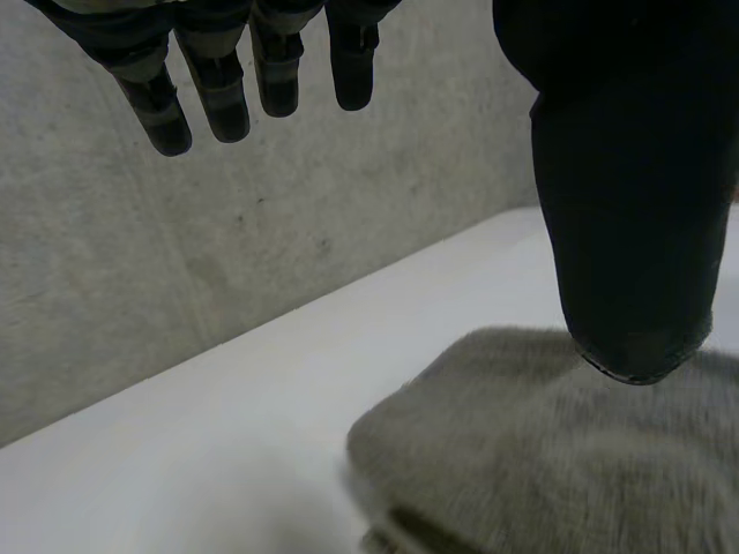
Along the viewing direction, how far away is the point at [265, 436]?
385 mm
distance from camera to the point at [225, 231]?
617 mm
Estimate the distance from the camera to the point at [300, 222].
680 mm
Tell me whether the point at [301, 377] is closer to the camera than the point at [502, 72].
Yes
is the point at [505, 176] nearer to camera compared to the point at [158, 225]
No
